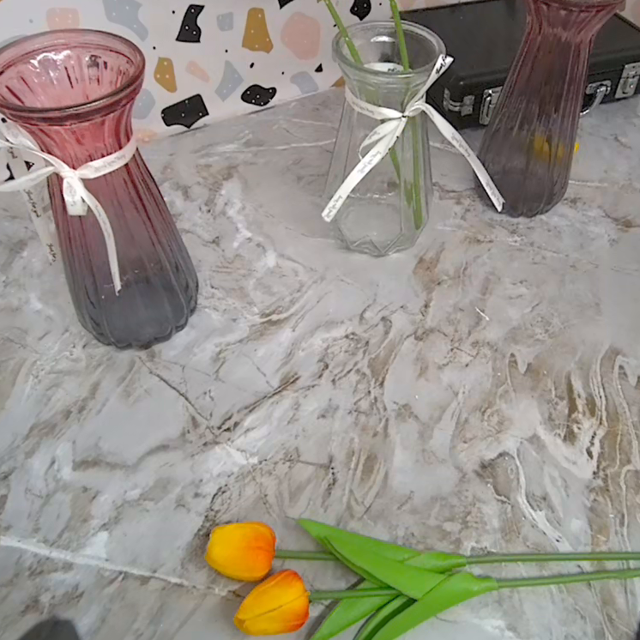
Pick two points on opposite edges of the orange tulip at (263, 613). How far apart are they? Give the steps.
Actual span ≈ 4.5 cm
Opposite edges: (237, 627), (307, 592)
Apparent span = √((307 - 237)² + (627 - 592)²) = 78 px
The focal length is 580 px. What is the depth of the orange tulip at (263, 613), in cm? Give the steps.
Depth = focal length × actual span / apparent span = 580 × 4.5 / 78 = 33.5 cm
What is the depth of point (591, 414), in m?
0.467
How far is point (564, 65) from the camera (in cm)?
51.7
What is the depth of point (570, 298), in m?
0.544
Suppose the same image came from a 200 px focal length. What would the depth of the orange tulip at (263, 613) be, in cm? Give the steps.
Depth = focal length × actual span / apparent span = 200 × 4.5 / 78 = 11.5 cm
